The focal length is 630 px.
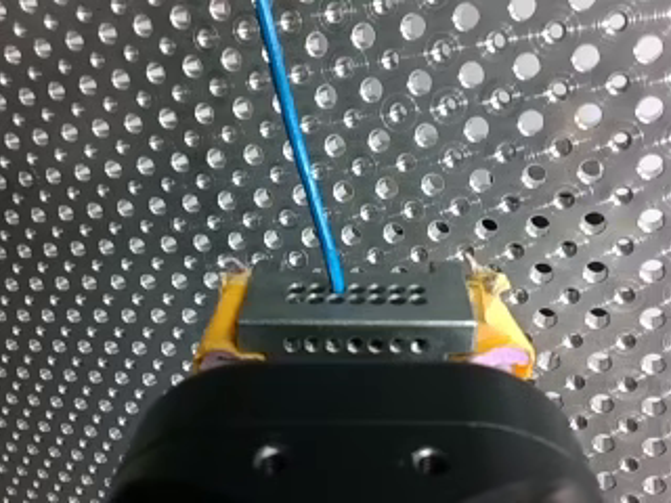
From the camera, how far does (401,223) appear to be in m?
0.266

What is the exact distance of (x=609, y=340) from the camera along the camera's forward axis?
25.1 cm

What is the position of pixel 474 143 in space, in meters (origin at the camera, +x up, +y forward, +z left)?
(0.041, 0.242, -0.054)

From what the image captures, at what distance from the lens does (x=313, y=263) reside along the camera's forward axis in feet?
0.954

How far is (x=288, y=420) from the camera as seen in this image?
77 mm

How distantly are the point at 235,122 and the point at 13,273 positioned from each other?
7.19 inches

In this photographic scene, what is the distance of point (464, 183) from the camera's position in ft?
0.817

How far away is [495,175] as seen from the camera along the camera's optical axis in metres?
0.243

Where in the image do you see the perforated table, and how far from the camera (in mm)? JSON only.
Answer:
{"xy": [625, 156], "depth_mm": 223}

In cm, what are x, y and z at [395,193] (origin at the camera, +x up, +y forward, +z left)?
(2.4, 26.2, -2.5)

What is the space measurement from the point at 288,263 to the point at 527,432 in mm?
226

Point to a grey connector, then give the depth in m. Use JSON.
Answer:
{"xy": [351, 311], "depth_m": 0.111}

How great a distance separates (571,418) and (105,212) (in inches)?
9.64

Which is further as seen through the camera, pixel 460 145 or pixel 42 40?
pixel 42 40

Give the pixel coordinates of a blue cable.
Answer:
(300, 147)

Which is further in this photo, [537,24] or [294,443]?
[537,24]

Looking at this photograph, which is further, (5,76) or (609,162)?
(5,76)

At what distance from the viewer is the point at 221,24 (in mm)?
268

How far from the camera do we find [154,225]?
31.9 centimetres

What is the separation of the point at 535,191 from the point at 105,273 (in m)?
0.227
